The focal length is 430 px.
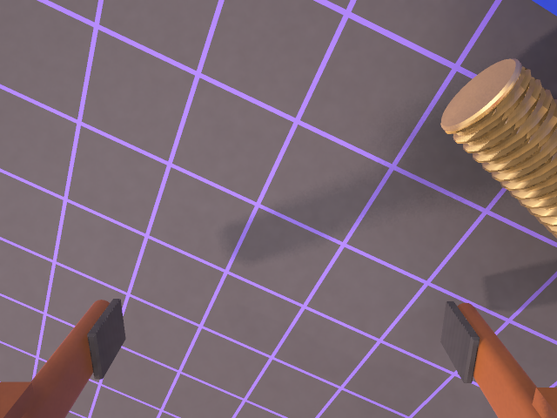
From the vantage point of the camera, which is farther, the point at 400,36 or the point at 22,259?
the point at 22,259

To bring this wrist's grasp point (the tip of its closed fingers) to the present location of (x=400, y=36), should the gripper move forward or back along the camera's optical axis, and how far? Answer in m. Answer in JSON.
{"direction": "back", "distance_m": 0.023}

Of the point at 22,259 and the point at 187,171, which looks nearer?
the point at 187,171

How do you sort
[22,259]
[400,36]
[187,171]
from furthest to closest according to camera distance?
[22,259] → [187,171] → [400,36]

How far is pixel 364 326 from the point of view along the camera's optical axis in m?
0.122

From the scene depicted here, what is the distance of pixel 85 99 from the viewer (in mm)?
103

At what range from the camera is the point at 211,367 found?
142 millimetres

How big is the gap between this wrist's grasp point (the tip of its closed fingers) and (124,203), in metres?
0.052

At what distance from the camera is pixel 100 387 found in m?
0.157

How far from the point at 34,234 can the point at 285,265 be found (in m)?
0.075

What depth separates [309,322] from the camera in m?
0.125

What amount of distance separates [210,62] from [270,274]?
0.057m

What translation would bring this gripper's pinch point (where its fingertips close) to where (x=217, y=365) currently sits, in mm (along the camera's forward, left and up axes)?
(33, 21, -23)

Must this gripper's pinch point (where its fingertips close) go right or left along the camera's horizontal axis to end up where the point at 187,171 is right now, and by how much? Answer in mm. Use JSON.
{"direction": "left", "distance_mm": 24}

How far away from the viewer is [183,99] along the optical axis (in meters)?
0.099

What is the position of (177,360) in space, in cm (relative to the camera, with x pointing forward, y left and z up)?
(14.3, 3.3, -5.0)

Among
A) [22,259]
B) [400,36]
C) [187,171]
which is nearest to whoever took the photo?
[400,36]

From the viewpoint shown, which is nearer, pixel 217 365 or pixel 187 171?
pixel 187 171

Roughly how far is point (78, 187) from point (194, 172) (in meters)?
0.034

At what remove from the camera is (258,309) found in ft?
0.413

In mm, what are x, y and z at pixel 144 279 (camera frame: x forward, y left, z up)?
(128, 39, -21)

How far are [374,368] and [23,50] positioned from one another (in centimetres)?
12.5

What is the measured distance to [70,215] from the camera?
121 mm

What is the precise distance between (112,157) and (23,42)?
0.104 feet

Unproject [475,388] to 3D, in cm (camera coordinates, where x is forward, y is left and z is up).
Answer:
(12.7, -5.8, -5.3)

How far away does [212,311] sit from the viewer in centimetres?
12.9
